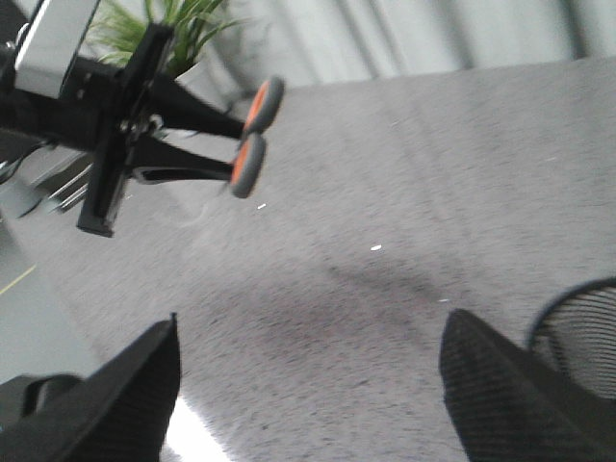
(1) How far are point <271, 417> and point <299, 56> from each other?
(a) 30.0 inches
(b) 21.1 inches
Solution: a
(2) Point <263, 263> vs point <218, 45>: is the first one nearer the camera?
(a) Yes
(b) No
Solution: a
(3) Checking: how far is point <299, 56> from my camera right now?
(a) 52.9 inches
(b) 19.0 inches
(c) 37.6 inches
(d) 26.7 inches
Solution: c
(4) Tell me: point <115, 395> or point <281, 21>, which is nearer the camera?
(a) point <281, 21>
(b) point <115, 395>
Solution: b
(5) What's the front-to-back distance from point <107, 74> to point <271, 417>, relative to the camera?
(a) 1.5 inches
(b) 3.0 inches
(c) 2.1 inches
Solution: b
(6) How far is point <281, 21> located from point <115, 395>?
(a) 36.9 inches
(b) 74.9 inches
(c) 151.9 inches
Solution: a
